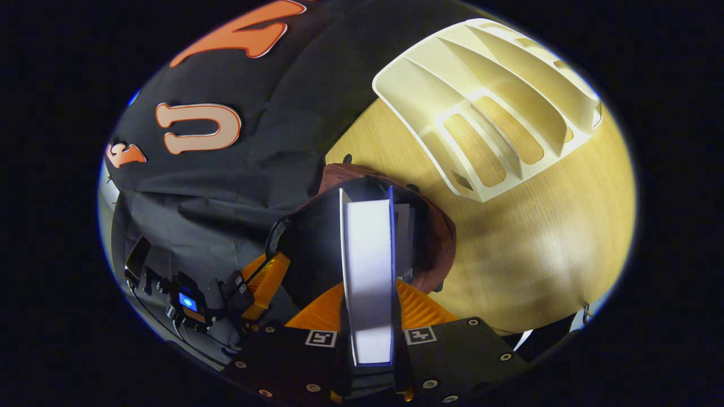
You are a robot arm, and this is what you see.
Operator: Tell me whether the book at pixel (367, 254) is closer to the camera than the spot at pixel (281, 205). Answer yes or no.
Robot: yes
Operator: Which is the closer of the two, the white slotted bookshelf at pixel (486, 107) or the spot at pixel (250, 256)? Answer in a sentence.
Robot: Of the white slotted bookshelf at pixel (486, 107) and the spot at pixel (250, 256), nearest the camera position is the white slotted bookshelf at pixel (486, 107).
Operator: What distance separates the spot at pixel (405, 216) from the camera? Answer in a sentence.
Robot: The camera depth at the spot at pixel (405, 216) is 13.4 in.
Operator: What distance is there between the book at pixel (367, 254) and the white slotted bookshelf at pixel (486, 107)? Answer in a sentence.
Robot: The Euclidean distance from the book at pixel (367, 254) to the white slotted bookshelf at pixel (486, 107) measures 14.2 in.
